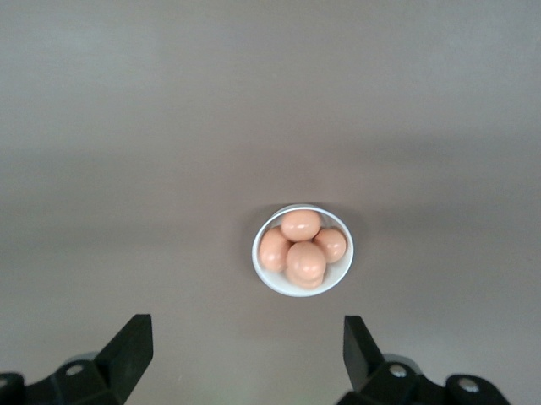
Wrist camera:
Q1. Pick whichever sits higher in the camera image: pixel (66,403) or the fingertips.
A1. The fingertips

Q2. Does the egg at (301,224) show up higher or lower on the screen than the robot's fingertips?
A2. Higher

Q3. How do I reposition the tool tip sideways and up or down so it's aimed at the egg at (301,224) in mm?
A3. 46 to the right and 11 up

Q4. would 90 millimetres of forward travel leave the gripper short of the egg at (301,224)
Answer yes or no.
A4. Yes

